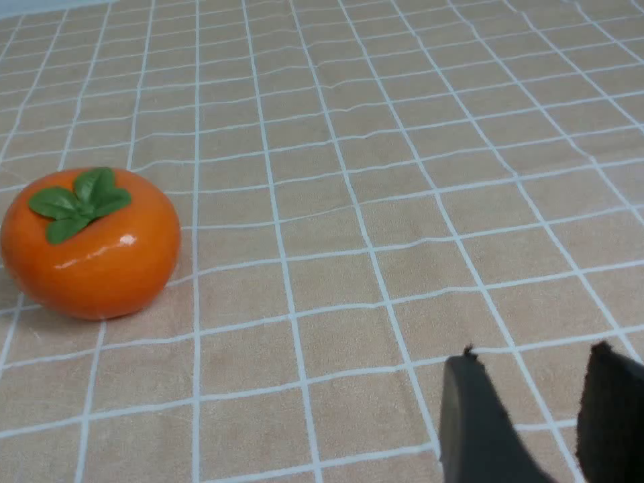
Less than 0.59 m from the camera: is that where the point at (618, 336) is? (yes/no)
Yes
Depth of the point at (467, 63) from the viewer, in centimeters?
48.3 cm
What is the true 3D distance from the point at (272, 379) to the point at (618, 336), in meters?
0.154 m
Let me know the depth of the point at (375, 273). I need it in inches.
12.4 in
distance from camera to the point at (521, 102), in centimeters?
43.2 cm
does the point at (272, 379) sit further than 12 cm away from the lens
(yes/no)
Yes
